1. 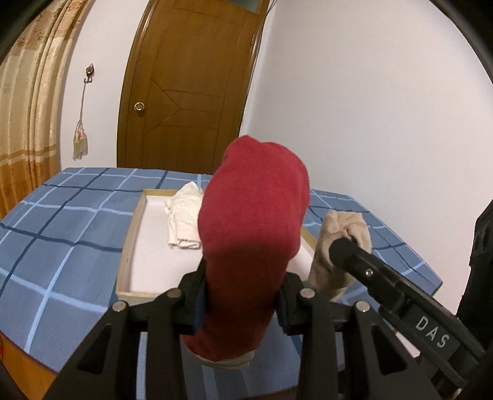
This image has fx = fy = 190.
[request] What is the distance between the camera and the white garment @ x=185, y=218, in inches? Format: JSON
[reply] {"result_in": 10.5}
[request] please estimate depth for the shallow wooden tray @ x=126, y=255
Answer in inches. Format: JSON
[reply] {"result_in": 8.4}
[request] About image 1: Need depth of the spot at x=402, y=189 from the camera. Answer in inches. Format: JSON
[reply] {"result_in": 21.0}
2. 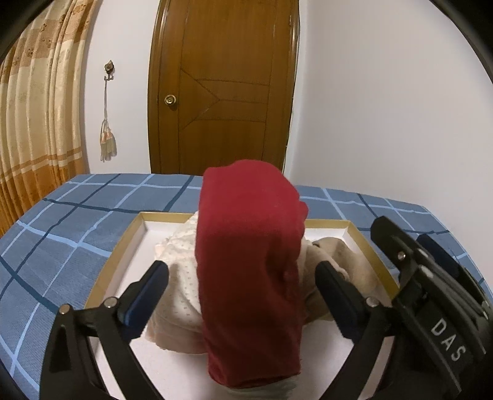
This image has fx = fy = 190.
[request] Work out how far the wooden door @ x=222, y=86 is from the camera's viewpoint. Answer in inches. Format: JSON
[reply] {"result_in": 36.5}
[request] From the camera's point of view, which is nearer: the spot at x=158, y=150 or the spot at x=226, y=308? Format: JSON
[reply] {"result": "spot at x=226, y=308"}
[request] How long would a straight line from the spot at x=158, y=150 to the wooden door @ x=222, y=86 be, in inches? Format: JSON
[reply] {"result_in": 21.2}
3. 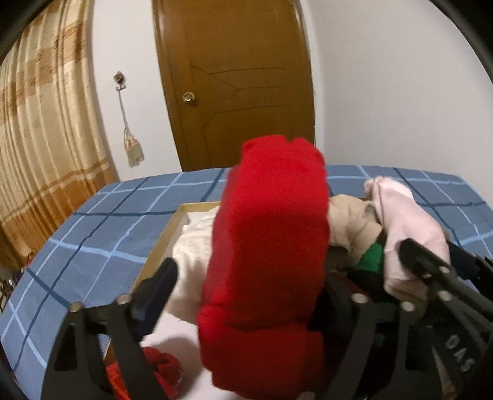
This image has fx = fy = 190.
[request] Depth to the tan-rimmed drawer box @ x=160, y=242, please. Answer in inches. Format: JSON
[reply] {"result_in": 7.5}
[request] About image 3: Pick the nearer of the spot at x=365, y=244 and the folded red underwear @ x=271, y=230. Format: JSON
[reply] {"result": "folded red underwear @ x=271, y=230"}
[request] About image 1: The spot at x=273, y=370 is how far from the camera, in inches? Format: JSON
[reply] {"result_in": 5.5}
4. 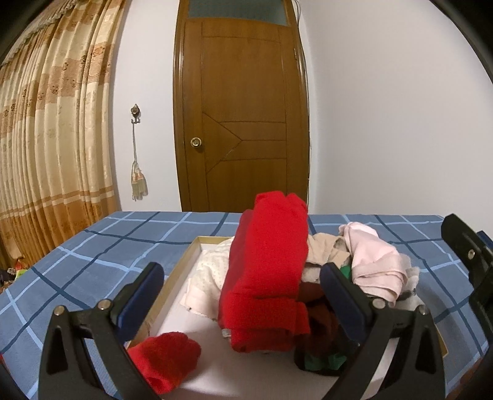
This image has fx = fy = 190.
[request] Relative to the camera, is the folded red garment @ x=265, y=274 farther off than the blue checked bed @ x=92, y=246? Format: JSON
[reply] {"result": false}
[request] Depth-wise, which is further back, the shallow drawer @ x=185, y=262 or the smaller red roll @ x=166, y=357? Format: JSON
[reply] {"result": "shallow drawer"}
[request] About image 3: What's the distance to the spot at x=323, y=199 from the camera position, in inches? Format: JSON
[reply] {"result_in": 3.4}
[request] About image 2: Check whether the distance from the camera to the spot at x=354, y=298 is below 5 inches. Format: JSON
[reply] {"result": true}
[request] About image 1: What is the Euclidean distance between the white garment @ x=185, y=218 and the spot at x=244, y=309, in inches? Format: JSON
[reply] {"result_in": 7.8}
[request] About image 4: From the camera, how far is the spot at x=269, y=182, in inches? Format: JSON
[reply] {"result_in": 47.0}
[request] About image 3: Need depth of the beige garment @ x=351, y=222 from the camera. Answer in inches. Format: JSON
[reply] {"result_in": 4.8}
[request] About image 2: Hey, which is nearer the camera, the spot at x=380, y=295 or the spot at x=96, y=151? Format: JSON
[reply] {"result": "spot at x=380, y=295"}
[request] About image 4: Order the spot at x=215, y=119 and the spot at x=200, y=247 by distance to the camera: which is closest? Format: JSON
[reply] {"result": "spot at x=200, y=247"}
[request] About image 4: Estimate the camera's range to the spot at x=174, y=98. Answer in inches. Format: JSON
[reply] {"result_in": 35.7}
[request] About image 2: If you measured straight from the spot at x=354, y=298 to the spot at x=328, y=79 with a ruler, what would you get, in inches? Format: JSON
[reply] {"result_in": 45.8}
